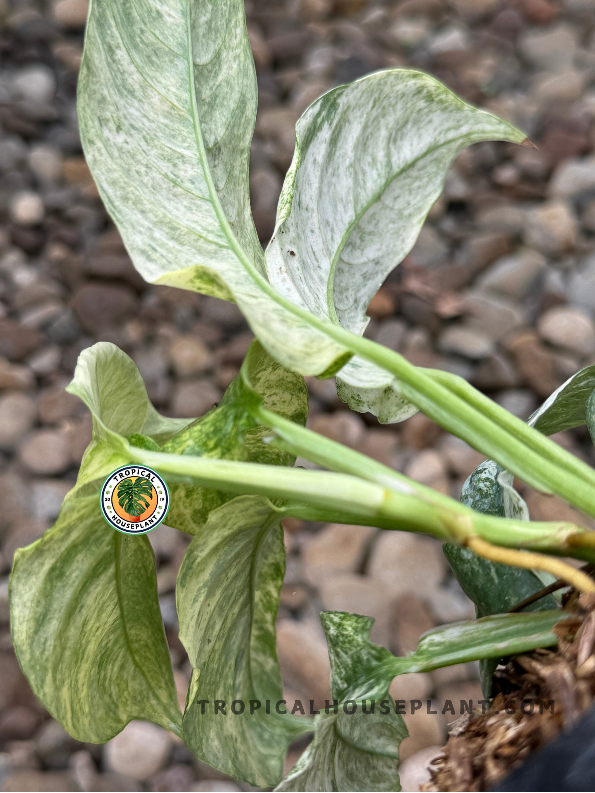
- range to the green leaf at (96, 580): 29.7 cm.
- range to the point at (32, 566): 27.9 cm.
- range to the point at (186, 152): 30.8 cm.
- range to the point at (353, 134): 34.0 cm.
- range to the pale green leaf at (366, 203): 34.7 cm.
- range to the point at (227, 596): 30.7 cm.
